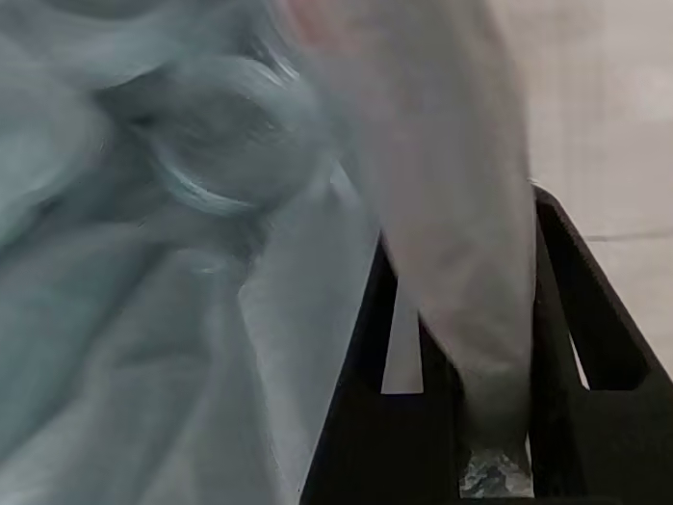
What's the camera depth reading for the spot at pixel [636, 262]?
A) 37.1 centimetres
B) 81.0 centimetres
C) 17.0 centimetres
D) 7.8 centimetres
A)

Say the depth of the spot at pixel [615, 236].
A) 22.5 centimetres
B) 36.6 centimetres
B)

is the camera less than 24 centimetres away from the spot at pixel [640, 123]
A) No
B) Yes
A)

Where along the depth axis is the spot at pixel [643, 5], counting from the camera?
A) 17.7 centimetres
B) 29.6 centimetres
B)

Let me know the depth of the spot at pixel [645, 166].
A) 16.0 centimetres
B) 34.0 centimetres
B)

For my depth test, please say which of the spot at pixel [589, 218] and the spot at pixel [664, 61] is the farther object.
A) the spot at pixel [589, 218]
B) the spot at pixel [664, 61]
A)

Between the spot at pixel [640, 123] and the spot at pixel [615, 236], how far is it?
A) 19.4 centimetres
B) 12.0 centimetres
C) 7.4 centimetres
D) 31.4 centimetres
C)

